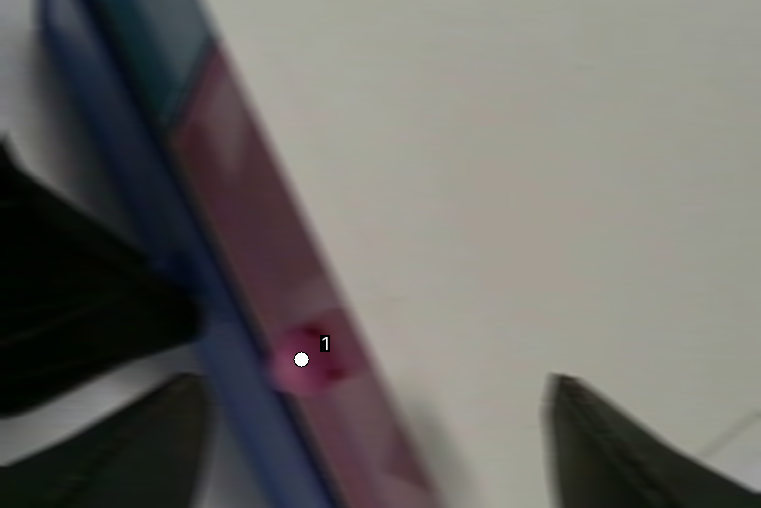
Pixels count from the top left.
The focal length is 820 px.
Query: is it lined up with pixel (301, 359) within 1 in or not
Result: no
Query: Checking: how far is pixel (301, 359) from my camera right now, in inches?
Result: 8.2 in
